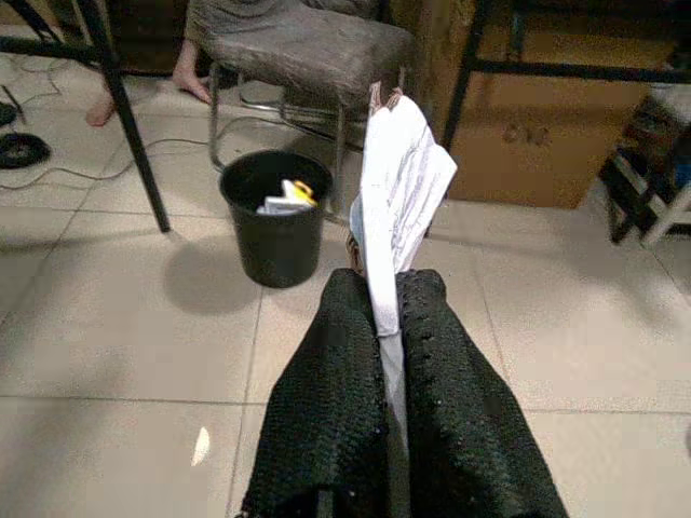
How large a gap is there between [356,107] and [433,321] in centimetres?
102.4

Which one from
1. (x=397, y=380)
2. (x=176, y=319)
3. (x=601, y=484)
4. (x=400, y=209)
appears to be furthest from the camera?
(x=176, y=319)

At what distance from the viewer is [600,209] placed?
1365 millimetres

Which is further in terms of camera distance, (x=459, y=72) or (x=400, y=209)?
(x=459, y=72)

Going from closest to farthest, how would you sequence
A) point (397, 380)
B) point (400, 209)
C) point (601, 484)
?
point (397, 380)
point (400, 209)
point (601, 484)

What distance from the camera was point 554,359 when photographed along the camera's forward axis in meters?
0.976

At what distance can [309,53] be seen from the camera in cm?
103.6

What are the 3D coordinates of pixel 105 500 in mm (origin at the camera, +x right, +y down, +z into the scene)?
(-415, 424, 755)

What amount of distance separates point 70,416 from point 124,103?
63.8cm

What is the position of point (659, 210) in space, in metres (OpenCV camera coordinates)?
(0.859, -0.120, 1.194)

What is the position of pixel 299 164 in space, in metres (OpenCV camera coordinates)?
(-0.110, -0.217, 1.055)

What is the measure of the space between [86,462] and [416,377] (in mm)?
944

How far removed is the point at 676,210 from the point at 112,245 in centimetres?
149.3

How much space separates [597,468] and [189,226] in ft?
3.609

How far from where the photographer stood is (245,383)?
0.903 m

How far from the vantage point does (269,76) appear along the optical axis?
1.051m

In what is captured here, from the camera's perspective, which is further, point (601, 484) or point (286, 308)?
point (286, 308)

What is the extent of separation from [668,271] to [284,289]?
1039mm

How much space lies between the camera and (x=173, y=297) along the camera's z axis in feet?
3.412

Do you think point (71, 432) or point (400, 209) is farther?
point (71, 432)

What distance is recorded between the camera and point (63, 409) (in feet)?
2.792

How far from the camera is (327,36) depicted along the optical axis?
3.714 feet

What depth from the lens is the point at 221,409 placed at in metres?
0.865
